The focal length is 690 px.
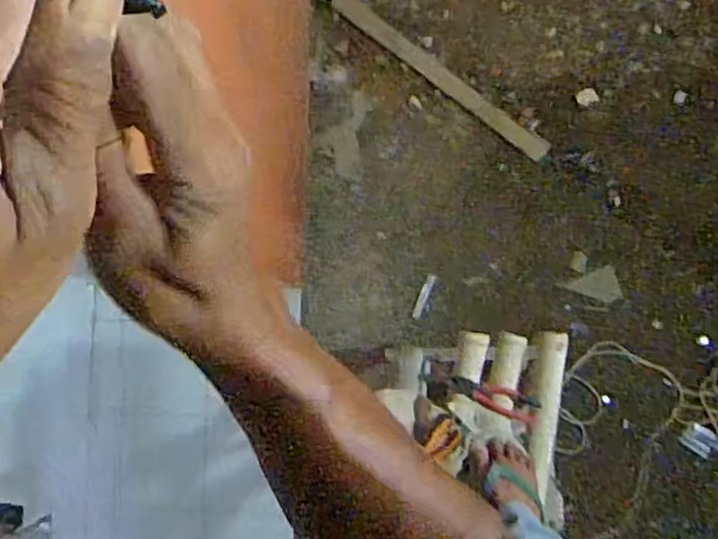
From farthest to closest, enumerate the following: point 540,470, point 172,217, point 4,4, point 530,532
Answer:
point 540,470 → point 530,532 → point 172,217 → point 4,4

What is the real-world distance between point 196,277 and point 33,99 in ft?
0.328

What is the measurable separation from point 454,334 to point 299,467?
0.987m

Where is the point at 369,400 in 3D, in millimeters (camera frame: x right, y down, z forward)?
(6, 67, 356)

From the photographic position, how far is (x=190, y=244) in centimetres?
25.2

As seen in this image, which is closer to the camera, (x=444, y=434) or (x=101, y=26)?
(x=101, y=26)

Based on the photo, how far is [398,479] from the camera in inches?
14.02

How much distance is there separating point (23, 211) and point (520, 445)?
3.775ft

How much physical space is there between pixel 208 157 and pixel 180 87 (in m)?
0.025

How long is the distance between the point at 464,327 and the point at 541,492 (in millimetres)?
321

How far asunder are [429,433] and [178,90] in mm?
1057

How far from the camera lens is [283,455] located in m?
0.336

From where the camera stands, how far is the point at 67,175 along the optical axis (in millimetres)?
180

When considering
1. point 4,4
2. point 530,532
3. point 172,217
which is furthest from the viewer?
point 530,532

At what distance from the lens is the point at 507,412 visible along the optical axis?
1237mm

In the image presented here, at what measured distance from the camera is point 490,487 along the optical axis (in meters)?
1.182

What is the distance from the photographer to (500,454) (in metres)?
1.207

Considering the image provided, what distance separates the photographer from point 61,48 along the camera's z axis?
6.75 inches

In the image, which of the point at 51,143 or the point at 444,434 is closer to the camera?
the point at 51,143

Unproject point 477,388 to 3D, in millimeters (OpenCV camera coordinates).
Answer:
(216, 217, 1248)

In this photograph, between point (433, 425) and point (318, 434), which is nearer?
point (318, 434)

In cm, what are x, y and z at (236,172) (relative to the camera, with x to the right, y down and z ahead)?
(-4.5, -3.6, 26.0)

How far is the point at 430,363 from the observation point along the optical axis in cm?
128.1
